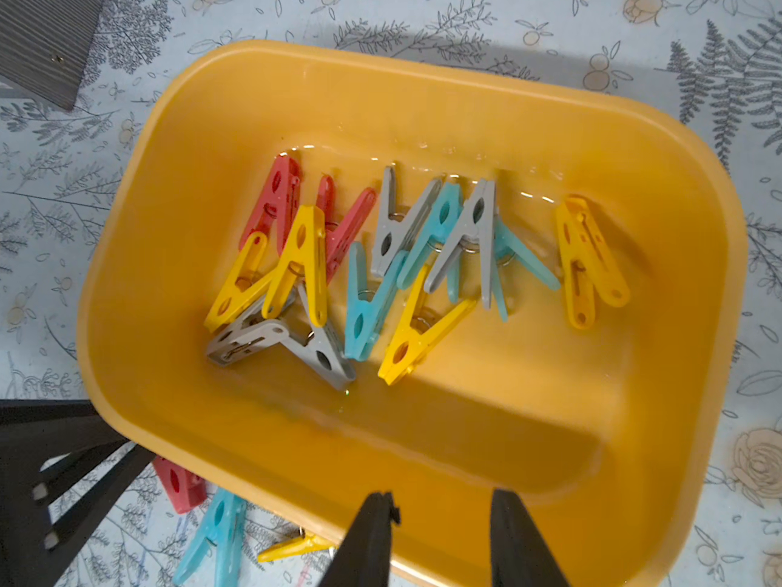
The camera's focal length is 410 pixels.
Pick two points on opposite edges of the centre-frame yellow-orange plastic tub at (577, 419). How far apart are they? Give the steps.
True span ≈ 24.6 cm
Edges: (92, 261), (723, 391)
Apparent span = √((723 - 92)² + (391 - 261)²) = 644 px
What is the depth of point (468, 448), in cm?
19.5
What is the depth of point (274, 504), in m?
0.14
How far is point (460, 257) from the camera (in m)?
0.21
